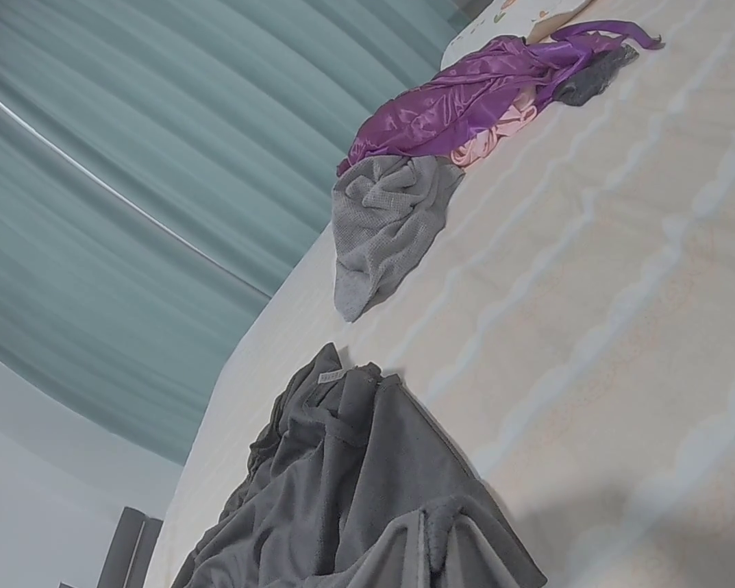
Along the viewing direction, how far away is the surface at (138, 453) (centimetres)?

225.0 centimetres

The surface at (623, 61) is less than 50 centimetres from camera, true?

yes

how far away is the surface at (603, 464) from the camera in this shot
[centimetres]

11.3 centimetres

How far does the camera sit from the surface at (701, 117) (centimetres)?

16.2 centimetres

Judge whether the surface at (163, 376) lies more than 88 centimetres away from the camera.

yes

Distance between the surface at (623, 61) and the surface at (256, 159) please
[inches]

59.8 inches

